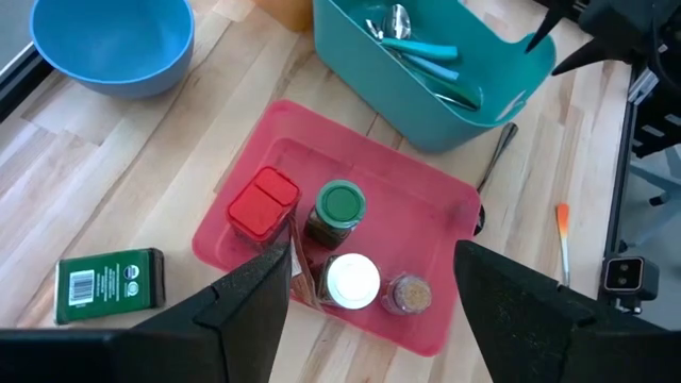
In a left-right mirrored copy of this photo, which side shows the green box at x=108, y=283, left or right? right
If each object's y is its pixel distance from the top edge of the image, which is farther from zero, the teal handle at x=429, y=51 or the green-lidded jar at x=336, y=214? the green-lidded jar
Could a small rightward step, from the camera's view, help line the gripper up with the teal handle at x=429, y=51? yes
